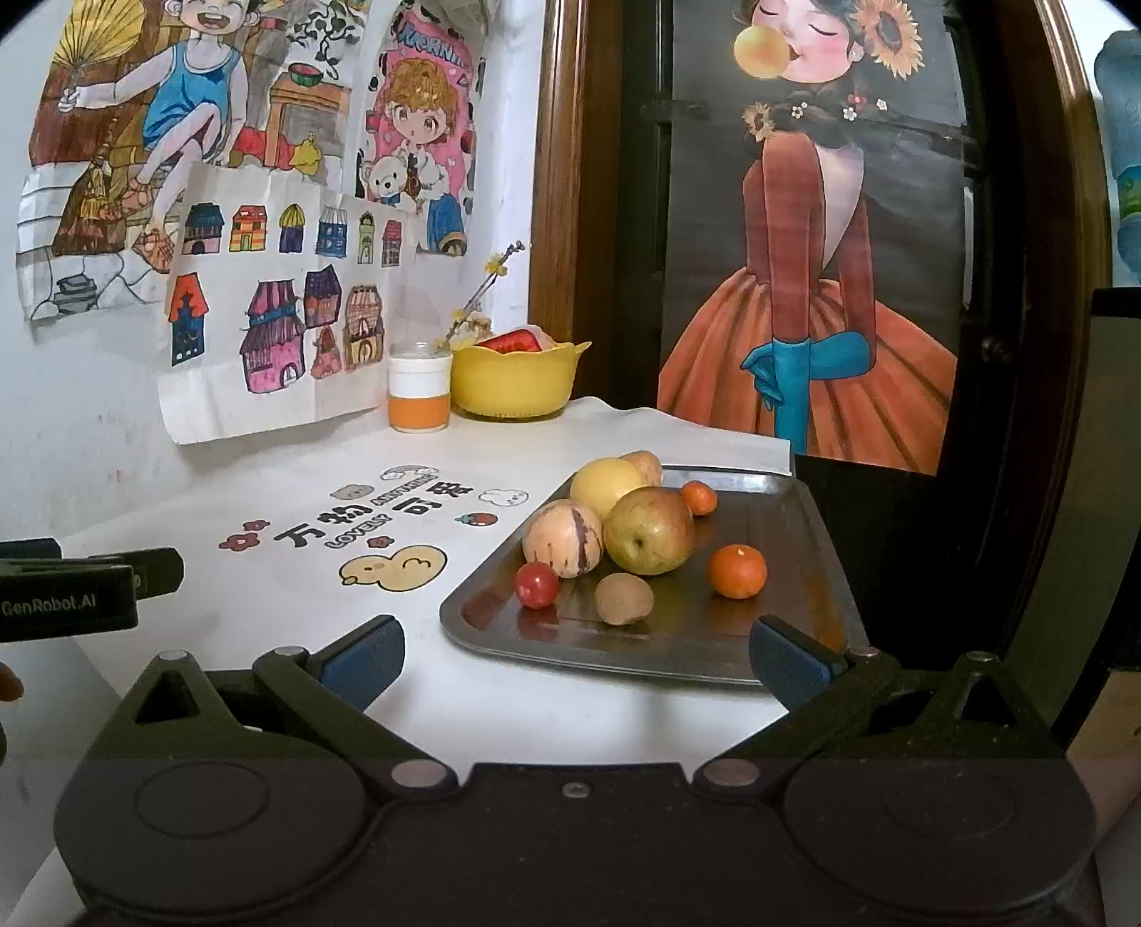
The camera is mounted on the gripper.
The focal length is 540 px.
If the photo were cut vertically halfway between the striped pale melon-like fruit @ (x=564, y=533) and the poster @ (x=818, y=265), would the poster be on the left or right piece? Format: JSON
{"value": "right"}
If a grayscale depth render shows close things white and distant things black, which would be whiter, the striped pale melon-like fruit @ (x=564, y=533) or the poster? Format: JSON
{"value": "the striped pale melon-like fruit"}
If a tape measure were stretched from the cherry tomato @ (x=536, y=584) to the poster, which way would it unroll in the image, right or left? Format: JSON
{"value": "right"}
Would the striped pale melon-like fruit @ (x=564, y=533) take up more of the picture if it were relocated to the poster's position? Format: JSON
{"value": "no"}
